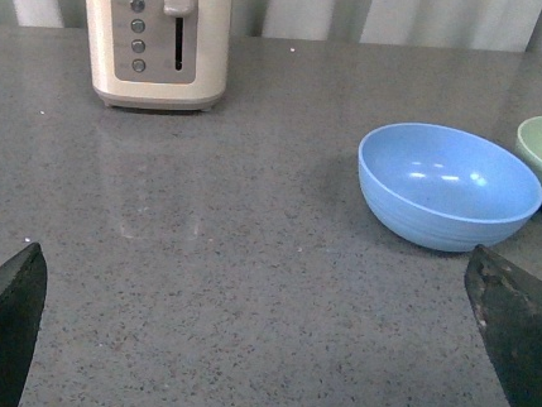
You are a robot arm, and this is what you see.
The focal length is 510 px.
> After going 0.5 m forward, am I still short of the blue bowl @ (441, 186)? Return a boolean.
false
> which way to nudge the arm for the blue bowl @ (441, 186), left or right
right
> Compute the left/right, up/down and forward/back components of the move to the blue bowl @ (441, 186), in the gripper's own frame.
0.194 m right, 0.167 m down, 0.281 m forward
